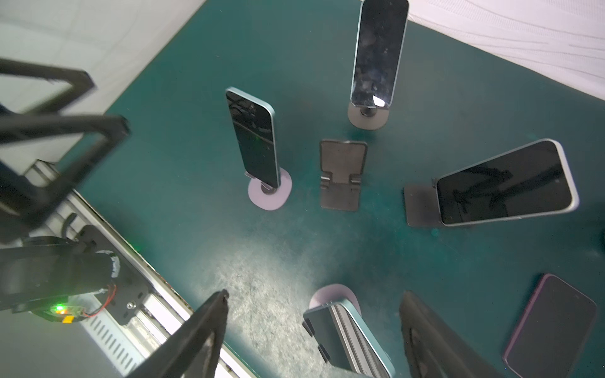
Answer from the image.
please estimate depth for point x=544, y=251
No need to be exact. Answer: about 0.34m
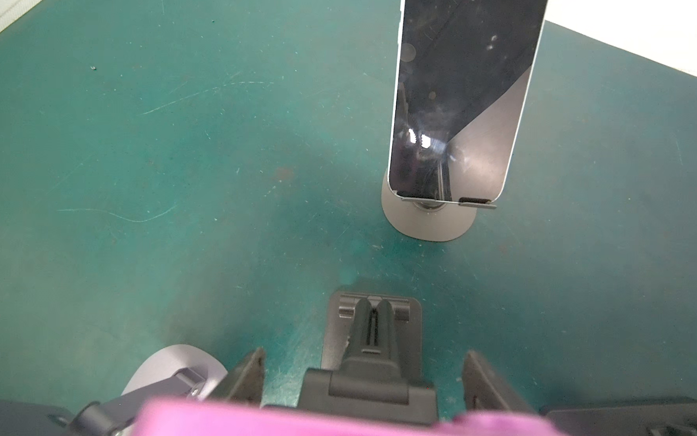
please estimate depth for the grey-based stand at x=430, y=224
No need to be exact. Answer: about 0.22m
